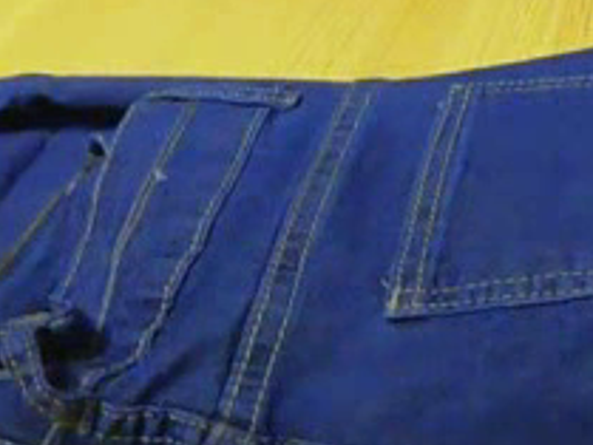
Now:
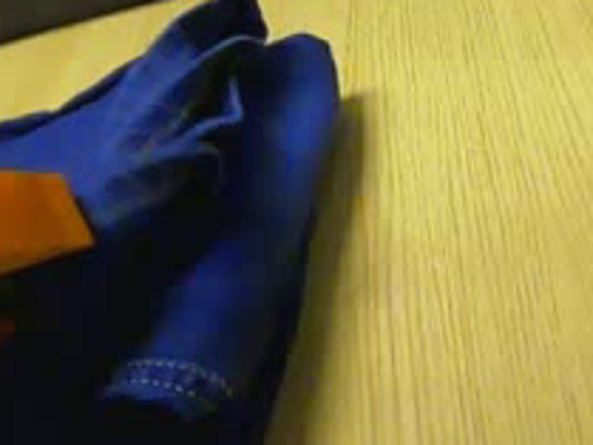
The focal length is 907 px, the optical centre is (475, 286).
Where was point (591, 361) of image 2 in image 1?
out of view
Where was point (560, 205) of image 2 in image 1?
out of view
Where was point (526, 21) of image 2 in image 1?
out of view
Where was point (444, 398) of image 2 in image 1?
out of view
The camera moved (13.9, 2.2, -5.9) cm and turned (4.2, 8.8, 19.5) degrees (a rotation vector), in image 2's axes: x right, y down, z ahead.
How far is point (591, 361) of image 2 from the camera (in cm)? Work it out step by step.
In image 1: out of view, so can't triangulate
Estimated depth ≈ 30.2 cm
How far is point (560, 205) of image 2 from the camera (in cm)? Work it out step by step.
In image 1: out of view, so can't triangulate
Estimated depth ≈ 36.1 cm
